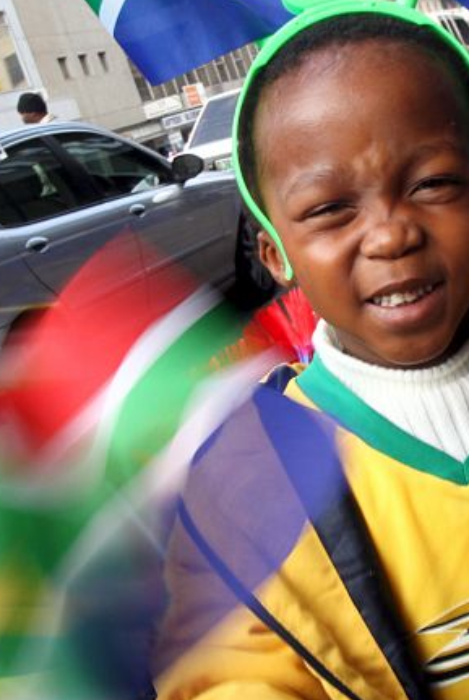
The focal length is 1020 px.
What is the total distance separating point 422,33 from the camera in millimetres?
1181

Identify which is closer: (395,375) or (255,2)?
(395,375)

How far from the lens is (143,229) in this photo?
5.33m

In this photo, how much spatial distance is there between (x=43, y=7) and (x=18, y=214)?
40300mm

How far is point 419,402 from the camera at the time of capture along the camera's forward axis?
1163 mm

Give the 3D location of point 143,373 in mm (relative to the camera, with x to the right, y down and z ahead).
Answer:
(-94, 24, 1078)

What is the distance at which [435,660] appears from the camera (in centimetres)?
111

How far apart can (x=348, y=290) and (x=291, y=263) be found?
0.34ft

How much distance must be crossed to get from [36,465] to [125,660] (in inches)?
6.3

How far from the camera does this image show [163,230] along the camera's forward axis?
17.8 ft

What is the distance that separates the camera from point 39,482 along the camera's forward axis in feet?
2.48

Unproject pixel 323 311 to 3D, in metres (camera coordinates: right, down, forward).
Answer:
(0.11, -0.05, 1.20)

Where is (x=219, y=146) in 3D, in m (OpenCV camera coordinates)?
(-0.17, -2.40, 11.98)

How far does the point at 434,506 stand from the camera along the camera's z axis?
1.12m

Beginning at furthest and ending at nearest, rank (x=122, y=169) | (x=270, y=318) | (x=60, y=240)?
1. (x=122, y=169)
2. (x=60, y=240)
3. (x=270, y=318)

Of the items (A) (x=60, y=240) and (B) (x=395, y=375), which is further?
(A) (x=60, y=240)

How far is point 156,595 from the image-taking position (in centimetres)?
79

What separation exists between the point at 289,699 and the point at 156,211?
478 centimetres

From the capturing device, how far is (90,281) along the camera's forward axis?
1.72 m

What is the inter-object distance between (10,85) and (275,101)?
4123cm

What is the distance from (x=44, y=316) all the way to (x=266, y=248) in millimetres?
481

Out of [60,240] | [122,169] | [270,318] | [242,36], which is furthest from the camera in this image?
[122,169]
